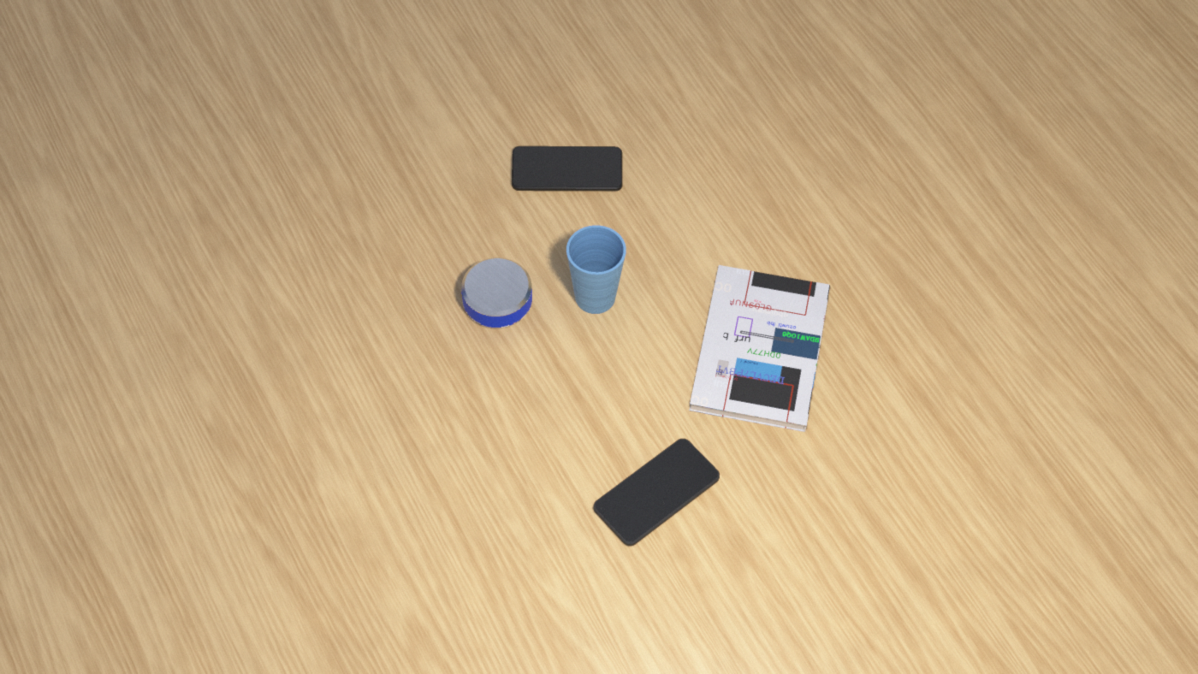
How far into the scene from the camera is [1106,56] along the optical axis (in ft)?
8.120

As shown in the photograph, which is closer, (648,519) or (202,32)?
(648,519)

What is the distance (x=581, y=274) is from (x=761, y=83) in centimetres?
44.8

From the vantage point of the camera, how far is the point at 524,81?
2.439 metres

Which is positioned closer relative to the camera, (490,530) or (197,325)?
(490,530)

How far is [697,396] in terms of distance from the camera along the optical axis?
216.8 centimetres

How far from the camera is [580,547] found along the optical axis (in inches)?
81.86

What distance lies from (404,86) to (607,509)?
2.224 feet

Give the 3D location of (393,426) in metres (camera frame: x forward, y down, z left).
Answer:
(2.159, 0.105, 0.241)

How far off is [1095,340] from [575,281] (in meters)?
0.635

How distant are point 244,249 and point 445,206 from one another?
25.6cm

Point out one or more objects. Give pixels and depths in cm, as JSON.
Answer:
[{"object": "phone", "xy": [655, 492], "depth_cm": 210.8}, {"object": "can", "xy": [496, 292], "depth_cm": 221.8}]

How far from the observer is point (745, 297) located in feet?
7.358

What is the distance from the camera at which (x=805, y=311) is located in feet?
7.325

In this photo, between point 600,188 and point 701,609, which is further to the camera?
point 600,188

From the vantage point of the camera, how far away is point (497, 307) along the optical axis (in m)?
2.207

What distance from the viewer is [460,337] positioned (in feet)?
7.302

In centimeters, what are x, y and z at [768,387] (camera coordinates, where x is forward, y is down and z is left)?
(217.6, 5.9, -19.9)
